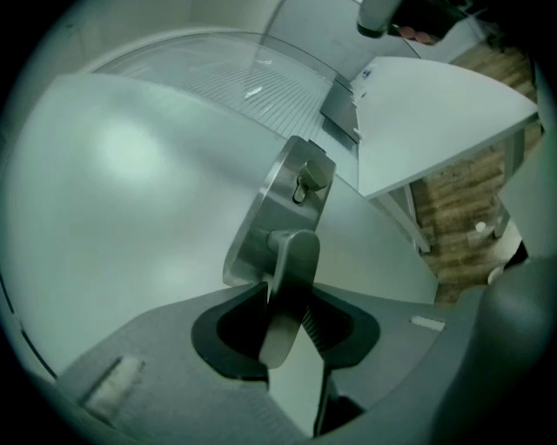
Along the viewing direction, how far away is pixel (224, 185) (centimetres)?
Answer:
approximately 26.2 centimetres
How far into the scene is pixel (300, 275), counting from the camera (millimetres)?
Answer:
approximately 96 millimetres
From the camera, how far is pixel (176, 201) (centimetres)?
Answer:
approximately 21.3 centimetres
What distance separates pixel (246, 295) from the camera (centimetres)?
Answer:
approximately 8.3 centimetres
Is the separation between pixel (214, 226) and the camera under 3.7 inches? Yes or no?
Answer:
no
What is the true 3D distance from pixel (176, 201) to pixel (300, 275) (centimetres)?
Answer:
approximately 25.7 centimetres
